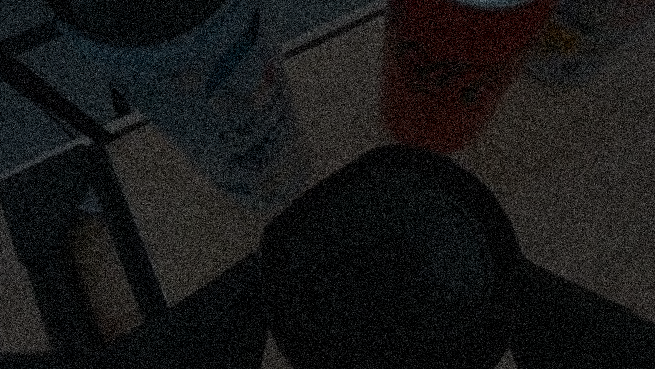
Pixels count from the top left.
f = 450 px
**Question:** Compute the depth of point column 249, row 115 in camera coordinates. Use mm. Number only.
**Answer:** 161

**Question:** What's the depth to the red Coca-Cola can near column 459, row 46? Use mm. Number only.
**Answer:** 162

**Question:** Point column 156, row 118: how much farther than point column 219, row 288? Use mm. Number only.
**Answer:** 68

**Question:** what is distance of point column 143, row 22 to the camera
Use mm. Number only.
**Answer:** 119

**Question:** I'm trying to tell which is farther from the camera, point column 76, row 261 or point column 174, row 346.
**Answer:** point column 76, row 261

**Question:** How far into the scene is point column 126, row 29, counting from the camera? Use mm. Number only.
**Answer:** 119

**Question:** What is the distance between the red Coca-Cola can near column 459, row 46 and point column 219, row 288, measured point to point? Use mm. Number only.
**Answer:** 125

